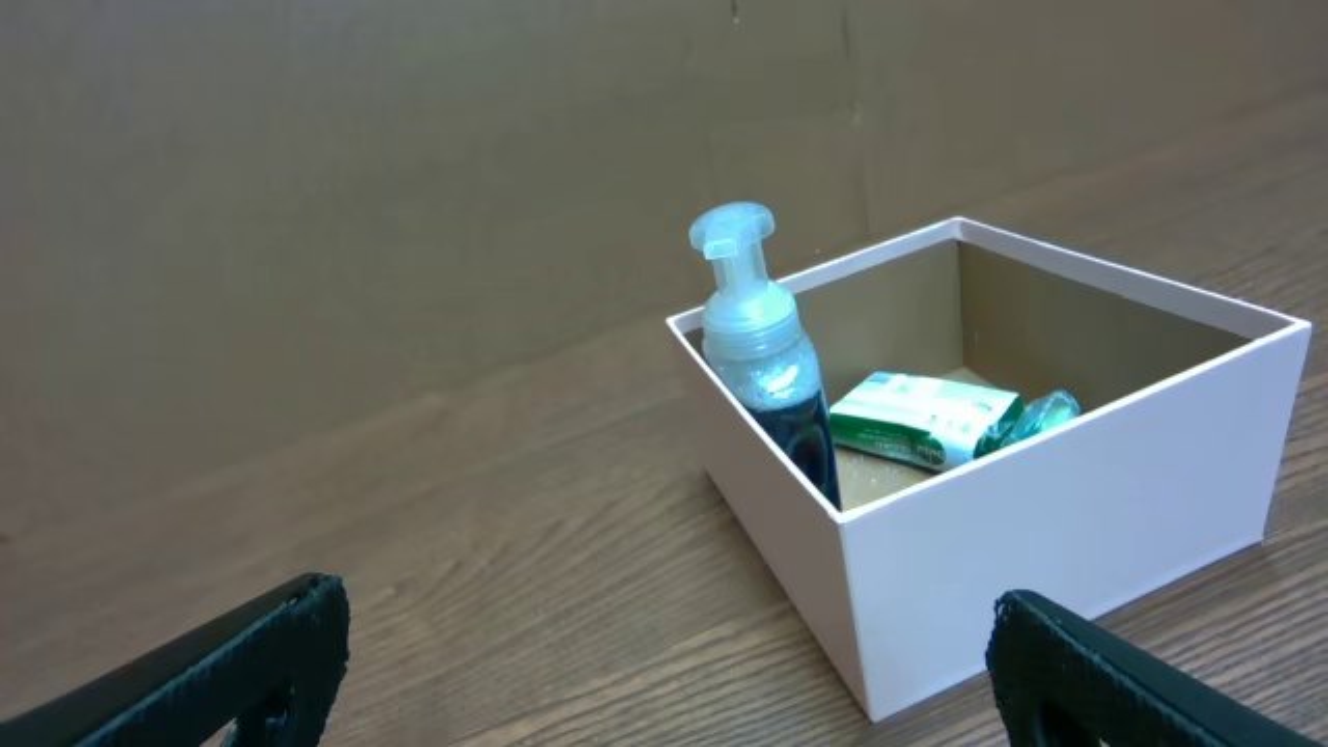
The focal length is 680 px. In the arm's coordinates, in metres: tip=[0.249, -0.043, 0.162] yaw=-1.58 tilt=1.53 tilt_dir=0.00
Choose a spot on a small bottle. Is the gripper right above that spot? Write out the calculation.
Small bottle: pixel (758, 349)
Going straight down, the gripper lands: below the picture
Error right in the picture ≈ 0.025 m
Error up in the picture ≈ 0.184 m
Picture right, in the arm's axes = (cos(yaw), sin(yaw)) = (cos(-1.58), sin(-1.58)) = (-0.009, -1.000)
Picture up, in the arm's axes = (-sin(yaw), cos(yaw)) = (1.000, -0.009)
Move = error right * picture right + error up * picture up = 0.025 * (-0.009, -1.000) + 0.184 * (1.000, -0.009) = (0.184, -0.027) m
New position = tip + move = (0.249, -0.043) + (0.184, -0.027) = (0.433, -0.070) m
Length of the move = sqrt(0.184^2 + (-0.027)^2) = 0.186 m
Lined up (within 0.02 m)? 0.186 >= 0.02, so no
